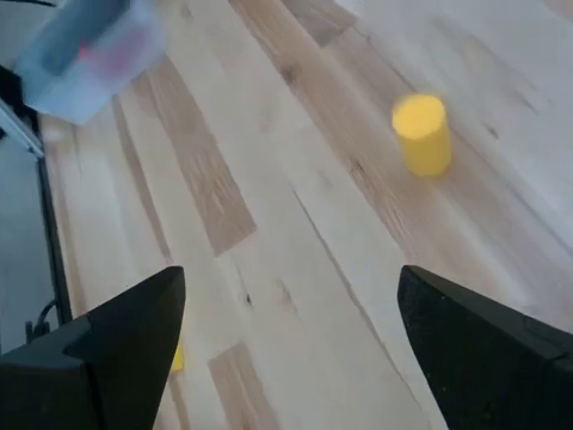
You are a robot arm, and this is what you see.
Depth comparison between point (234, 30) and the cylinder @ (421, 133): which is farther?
point (234, 30)
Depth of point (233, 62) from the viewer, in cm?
40.5 cm
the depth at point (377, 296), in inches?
10.8 in
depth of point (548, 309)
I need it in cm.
23.3 cm
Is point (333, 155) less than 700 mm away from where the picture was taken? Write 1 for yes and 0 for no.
1
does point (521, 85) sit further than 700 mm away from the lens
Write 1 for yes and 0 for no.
0
